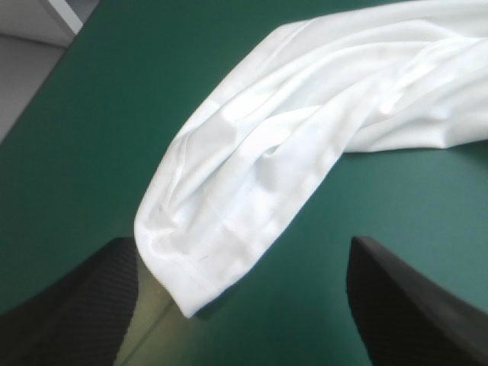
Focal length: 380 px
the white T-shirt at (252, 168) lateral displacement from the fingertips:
Right by 0.6 cm.
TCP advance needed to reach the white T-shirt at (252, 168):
10.9 cm.
